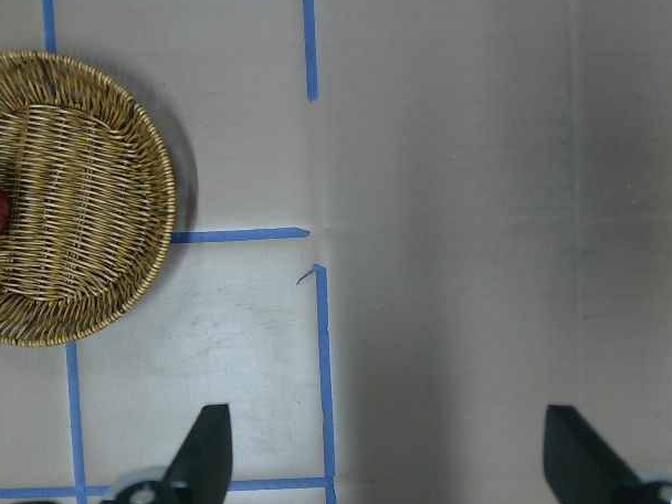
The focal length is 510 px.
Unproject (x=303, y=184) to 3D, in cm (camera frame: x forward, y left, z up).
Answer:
(47.3, 3.0, 6.3)

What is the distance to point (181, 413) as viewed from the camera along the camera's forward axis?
48.0cm

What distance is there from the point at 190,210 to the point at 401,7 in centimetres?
27.0

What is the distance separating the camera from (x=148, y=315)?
477 millimetres

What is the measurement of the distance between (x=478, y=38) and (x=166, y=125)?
0.30 m

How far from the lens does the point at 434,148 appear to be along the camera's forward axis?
18.55 inches

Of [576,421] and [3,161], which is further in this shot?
[3,161]

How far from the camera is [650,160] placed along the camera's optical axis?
47.2cm

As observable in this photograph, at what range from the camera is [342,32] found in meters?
0.47

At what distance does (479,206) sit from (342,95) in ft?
0.53

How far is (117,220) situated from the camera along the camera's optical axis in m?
0.47

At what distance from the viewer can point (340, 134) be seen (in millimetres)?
471

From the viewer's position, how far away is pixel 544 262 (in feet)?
1.55

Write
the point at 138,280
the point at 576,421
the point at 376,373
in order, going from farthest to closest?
the point at 376,373 → the point at 138,280 → the point at 576,421

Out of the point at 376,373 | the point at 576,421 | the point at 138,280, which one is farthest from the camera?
the point at 376,373

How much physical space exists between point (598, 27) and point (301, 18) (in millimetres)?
274

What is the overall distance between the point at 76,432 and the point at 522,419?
1.372ft

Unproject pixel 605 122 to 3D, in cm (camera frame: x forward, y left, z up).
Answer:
(47.1, -24.9, 12.0)

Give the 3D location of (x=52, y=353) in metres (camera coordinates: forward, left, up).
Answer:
(0.478, 0.266, -0.095)

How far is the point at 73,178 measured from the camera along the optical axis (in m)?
0.47

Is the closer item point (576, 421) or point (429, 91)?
point (576, 421)

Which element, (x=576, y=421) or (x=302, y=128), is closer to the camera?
(x=576, y=421)

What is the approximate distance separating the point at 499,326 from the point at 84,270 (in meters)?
0.39
